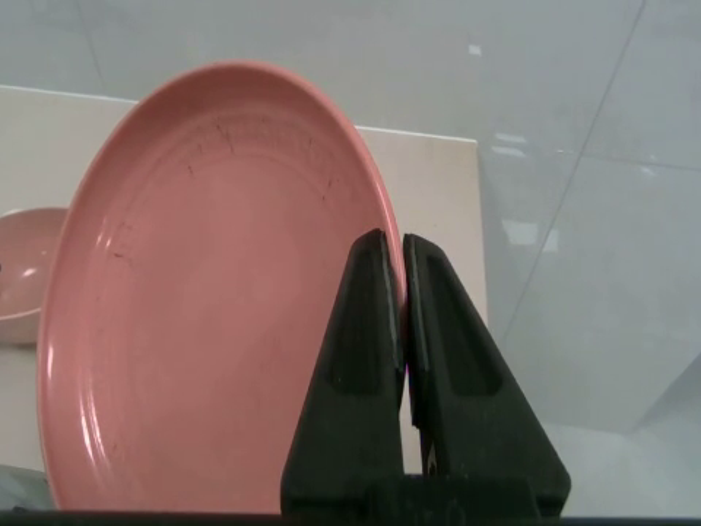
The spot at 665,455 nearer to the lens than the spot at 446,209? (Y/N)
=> N
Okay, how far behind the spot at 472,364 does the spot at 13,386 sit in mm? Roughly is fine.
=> 346 mm
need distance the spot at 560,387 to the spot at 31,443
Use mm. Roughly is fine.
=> 1111 mm
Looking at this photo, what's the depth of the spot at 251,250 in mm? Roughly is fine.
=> 164 mm
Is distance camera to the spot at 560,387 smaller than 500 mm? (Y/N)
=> N
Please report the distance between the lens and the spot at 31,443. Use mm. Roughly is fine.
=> 394 mm
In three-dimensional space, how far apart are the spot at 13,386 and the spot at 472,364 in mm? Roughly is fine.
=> 484 mm
